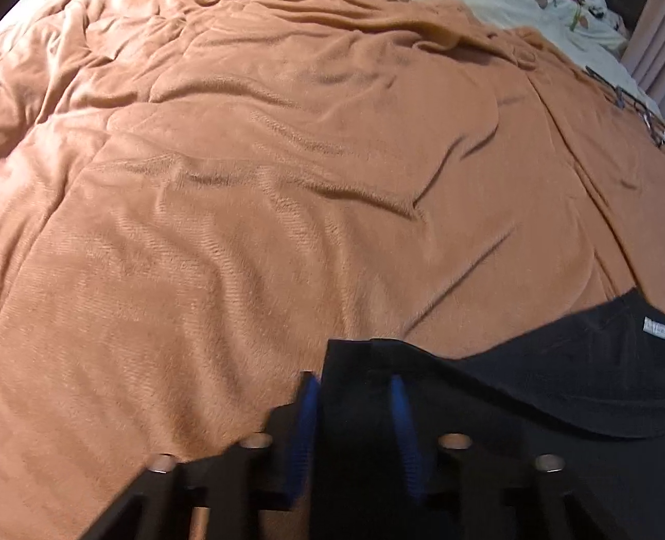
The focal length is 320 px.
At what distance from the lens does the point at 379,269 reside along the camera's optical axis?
0.144 meters

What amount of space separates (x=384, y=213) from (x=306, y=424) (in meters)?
0.112

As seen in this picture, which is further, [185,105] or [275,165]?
[185,105]

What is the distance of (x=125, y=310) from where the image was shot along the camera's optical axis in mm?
125

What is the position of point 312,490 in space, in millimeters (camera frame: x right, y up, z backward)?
(-9, -81, -97)

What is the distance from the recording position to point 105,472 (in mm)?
85

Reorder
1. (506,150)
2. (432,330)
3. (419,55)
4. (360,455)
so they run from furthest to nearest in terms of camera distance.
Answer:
(419,55), (506,150), (432,330), (360,455)

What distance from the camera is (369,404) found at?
11.4 cm

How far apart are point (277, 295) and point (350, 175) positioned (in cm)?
8.0

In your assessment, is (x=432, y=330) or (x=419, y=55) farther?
(x=419, y=55)

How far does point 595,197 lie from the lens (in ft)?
0.642

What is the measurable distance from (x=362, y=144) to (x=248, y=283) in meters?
0.112

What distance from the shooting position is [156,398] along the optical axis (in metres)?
0.106

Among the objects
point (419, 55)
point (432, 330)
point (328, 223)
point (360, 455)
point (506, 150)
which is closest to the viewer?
point (360, 455)

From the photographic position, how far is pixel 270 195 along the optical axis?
161 millimetres

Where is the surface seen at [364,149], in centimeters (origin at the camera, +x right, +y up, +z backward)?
(1.8, 7.4, -18.3)

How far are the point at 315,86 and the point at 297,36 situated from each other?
9.1cm

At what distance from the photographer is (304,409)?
9.1 centimetres

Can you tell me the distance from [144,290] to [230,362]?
0.189 feet

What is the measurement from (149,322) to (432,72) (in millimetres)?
281

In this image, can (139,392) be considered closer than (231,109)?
Yes

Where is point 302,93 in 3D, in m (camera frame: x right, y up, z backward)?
(-0.024, 0.133, -0.211)

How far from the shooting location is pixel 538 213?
17.7 centimetres
